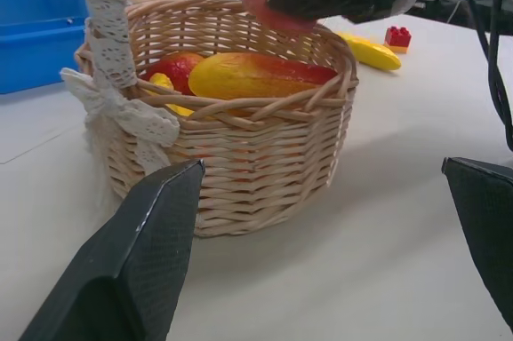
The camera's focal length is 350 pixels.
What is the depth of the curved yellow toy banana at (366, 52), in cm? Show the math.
True size ≈ 3.2 cm
Endpoints: (363, 63), (371, 42)
Size in the image = √((371 − 363)² + (63 − 42)²) = 22 px
Depth = focal length × true size / size in the image = 350 × 3.2 / 22 = 50.9 cm
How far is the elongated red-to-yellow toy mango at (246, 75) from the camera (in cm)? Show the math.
True size ≈ 11.1 cm
Endpoints: (189, 78), (335, 71)
Size in the image = √((335 − 189)² + (78 − 71)²) = 146 px
Depth = focal length × true size / size in the image = 350 × 11.1 / 146 = 26.6 cm
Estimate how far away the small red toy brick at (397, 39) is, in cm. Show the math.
True size ≈ 3.9 cm
Endpoints: (385, 37), (409, 41)
Size in the image = √((409 − 385)² + (41 − 37)²) = 24 px
Depth = focal length × true size / size in the image = 350 × 3.9 / 24 = 56.9 cm
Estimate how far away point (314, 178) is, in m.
0.24
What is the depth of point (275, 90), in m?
0.25
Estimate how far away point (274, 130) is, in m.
0.19
